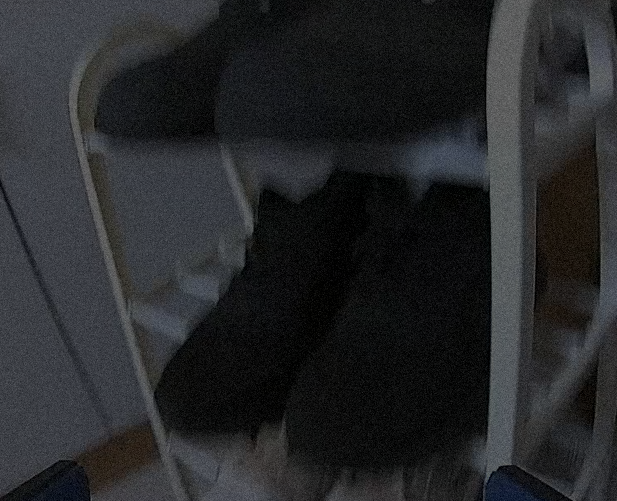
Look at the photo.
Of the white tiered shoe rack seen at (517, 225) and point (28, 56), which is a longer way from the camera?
point (28, 56)

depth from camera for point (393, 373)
around 0.335m

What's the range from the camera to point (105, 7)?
around 0.710m

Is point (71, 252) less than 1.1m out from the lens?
yes

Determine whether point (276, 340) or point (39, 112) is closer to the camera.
point (276, 340)

